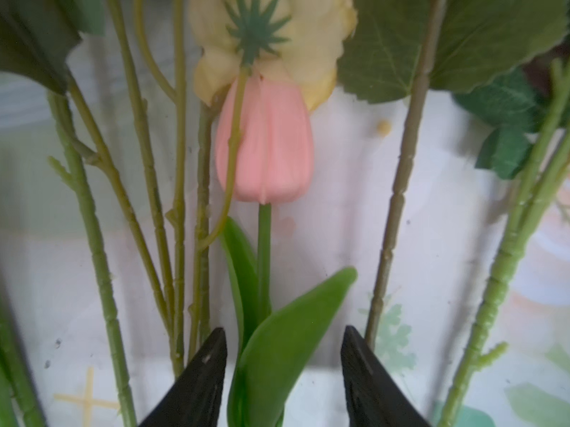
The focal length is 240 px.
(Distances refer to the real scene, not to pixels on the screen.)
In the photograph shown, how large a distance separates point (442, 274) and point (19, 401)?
196mm

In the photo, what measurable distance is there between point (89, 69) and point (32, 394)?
0.144m

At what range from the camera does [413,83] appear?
82 millimetres

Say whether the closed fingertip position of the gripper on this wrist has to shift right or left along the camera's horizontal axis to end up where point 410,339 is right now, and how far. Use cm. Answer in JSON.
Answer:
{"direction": "right", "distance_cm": 5.4}

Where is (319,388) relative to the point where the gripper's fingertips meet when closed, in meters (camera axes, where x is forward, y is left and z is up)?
(0.012, -0.015, -0.025)

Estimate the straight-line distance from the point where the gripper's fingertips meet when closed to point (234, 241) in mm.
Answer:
43

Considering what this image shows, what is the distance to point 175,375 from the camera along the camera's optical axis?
0.101 metres

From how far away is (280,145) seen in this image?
2.96 inches

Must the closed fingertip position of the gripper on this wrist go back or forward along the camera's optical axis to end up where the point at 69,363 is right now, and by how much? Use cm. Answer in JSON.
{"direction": "forward", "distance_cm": 1.8}

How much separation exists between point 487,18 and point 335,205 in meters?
0.074

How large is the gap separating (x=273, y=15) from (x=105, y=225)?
10.6 centimetres

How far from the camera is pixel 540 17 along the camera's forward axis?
0.067 metres

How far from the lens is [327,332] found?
0.351 ft

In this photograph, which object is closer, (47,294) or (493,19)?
(493,19)

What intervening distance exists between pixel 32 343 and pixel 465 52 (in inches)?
8.24

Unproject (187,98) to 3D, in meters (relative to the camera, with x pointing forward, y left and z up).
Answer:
(0.104, 0.043, 0.047)

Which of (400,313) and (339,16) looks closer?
(339,16)

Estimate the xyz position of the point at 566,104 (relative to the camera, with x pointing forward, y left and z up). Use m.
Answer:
(0.085, -0.102, 0.037)

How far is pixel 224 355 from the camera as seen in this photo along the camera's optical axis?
97 millimetres

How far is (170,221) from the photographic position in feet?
0.346

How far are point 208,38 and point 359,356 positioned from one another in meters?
0.109

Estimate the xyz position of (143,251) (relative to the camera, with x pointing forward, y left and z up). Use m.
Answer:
(0.106, 0.062, -0.016)

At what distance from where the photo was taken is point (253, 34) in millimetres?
73

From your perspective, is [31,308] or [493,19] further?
[31,308]

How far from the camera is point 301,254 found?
0.106 metres
